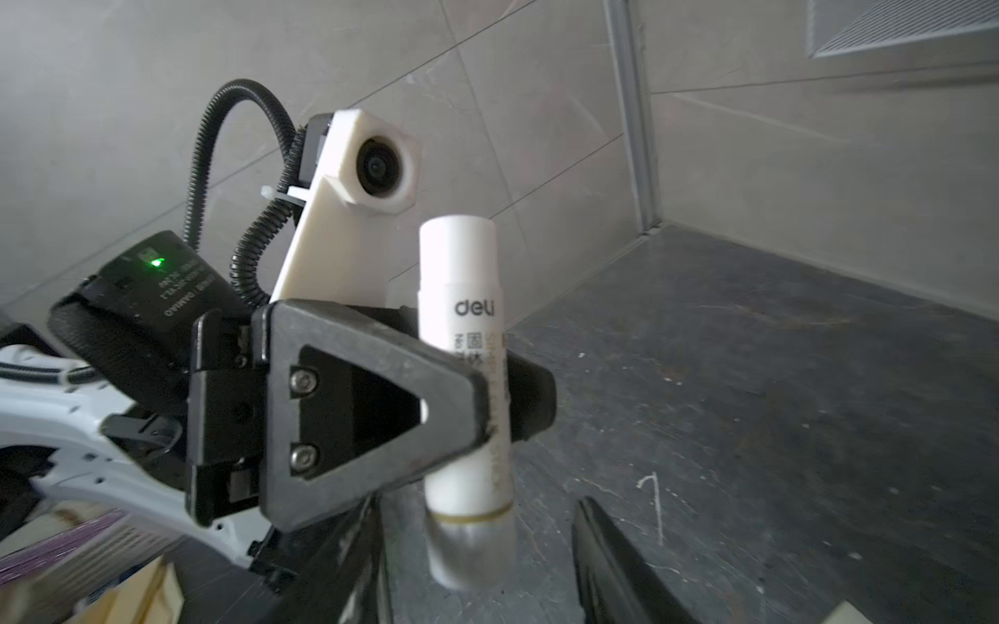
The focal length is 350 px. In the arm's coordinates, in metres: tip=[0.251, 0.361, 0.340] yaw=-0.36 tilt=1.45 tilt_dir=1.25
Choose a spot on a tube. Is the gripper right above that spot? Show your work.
Tube: at (464, 302)
Where the gripper would land: (473, 512)
Offset right in the picture: about 0.013 m, ignoring height (the point only appears left of the landing spot because of the viewpoint)
Offset up in the picture: about 0.031 m
Picture right, in the arm's axes = (cos(yaw), sin(yaw)) = (cos(-0.36), sin(-0.36)) = (0.936, -0.352)
Picture up, in the arm's axes = (-sin(yaw), cos(yaw)) = (0.352, 0.936)
Move = offset right * picture right + offset up * picture up = 0.013 * (0.936, -0.352) + 0.031 * (0.352, 0.936) = (0.023, 0.024) m
Target = tip + move = (0.251, 0.361) + (0.023, 0.024) = (0.274, 0.385) m
Length of the move = sqrt(0.023^2 + 0.024^2) = 0.033 m
Lined up (within 0.02 m)? 0.033 >= 0.02, so no
